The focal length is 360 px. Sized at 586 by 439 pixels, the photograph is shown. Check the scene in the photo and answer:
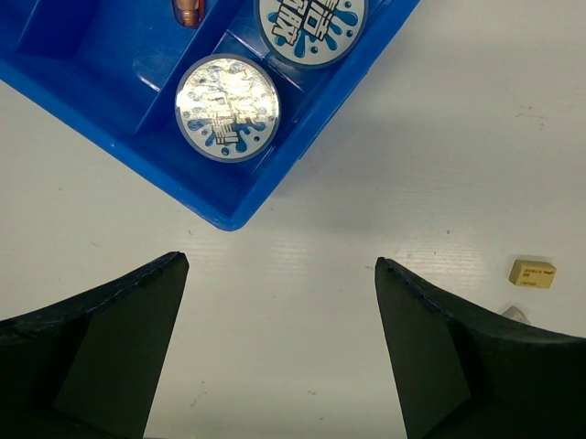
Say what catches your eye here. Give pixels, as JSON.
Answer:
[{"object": "pink-orange stick", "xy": [187, 11]}]

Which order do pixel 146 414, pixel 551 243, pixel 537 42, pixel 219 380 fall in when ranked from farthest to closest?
pixel 219 380 → pixel 551 243 → pixel 537 42 → pixel 146 414

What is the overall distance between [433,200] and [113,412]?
0.286 metres

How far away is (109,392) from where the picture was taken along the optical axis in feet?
0.298

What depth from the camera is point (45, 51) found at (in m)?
0.237

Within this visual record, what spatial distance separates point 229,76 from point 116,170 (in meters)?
0.154

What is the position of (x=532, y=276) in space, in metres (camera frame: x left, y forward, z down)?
(-0.218, 0.325, 0.049)

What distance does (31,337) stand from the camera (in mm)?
64

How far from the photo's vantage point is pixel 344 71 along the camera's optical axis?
202 mm

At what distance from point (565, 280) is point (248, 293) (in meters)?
0.303

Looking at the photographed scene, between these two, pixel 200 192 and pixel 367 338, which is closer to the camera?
pixel 200 192

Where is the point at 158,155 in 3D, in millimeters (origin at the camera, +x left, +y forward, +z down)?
(87, 233, -44)

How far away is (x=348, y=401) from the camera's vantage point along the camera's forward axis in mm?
394

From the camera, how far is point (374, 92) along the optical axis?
282mm

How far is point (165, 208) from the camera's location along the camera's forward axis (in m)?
0.316

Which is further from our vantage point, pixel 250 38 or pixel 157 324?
pixel 250 38

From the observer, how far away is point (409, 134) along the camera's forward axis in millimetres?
293

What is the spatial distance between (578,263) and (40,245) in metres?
0.502
